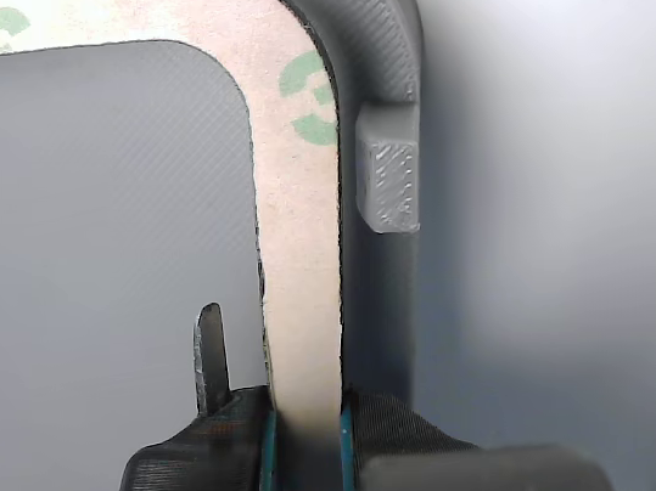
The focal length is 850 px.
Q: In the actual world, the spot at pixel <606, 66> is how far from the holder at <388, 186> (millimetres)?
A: 78
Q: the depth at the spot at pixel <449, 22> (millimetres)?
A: 164
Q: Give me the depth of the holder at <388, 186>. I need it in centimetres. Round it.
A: 11
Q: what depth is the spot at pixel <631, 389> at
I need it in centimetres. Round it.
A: 20
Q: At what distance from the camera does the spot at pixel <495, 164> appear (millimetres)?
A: 176
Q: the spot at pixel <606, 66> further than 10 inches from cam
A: no
